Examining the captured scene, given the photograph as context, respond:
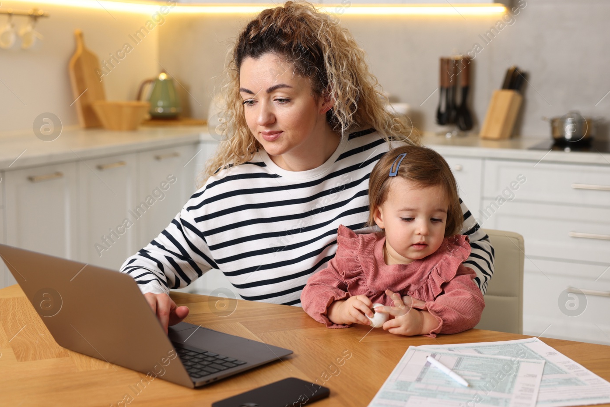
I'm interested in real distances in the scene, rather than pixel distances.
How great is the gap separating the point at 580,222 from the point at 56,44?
8.44 feet

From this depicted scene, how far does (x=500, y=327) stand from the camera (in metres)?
1.43

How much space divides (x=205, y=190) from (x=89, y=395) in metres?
0.68

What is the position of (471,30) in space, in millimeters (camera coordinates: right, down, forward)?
(843, -877, 3279)

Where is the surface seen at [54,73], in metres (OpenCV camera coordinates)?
(-1.23, -0.64, 3.18)

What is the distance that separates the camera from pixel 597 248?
8.79ft

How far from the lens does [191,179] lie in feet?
10.9

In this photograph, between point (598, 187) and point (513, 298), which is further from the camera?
point (598, 187)

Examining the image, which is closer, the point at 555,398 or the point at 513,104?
the point at 555,398

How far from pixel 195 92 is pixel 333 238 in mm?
2729

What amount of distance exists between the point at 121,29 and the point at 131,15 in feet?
0.47

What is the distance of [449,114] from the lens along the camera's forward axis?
130 inches

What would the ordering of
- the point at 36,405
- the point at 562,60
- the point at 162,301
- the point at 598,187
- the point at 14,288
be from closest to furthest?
the point at 36,405, the point at 162,301, the point at 14,288, the point at 598,187, the point at 562,60

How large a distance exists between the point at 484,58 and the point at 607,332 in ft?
4.74

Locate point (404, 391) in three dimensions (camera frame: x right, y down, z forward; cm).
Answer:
(13, 25, 86)

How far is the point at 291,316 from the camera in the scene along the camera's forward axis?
3.88 ft

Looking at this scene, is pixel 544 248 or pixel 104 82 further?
pixel 104 82

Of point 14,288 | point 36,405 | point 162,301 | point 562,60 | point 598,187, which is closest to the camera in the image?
point 36,405

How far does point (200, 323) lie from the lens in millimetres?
1138

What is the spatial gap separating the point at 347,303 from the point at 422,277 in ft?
0.60

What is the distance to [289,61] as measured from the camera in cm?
134

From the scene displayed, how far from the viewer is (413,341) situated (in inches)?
41.1

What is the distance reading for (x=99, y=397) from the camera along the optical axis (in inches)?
33.6
